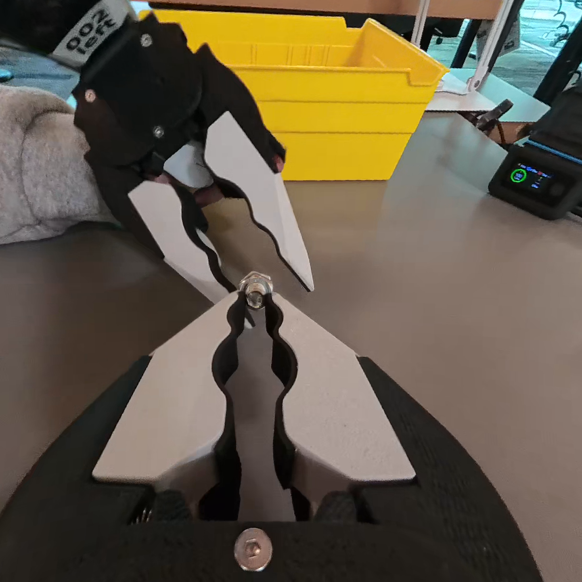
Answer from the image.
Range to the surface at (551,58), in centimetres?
388.0 centimetres
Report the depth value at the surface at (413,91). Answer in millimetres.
314 millimetres
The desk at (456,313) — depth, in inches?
10.0 inches
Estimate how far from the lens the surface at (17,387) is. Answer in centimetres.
16.6 centimetres
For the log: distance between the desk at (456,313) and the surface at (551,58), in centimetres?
495.6 centimetres
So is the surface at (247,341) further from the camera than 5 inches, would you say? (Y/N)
Y
